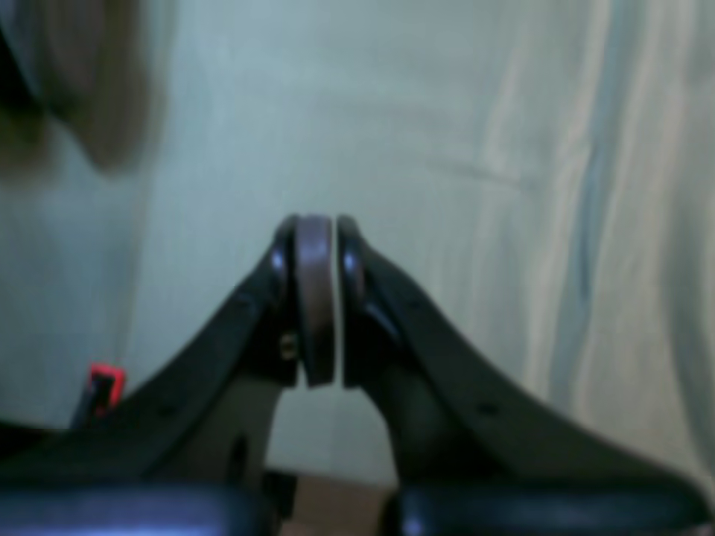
* **pixel (x=689, y=206) range from camera:** 23.5cm
* **lens-to-pixel (x=623, y=327) distance:** 23.3cm
* **the table located at (x=450, y=148) distance from lens:** 22.8cm
* **point-to-point distance pixel (x=529, y=307)–pixel (x=383, y=196):** 10.1cm
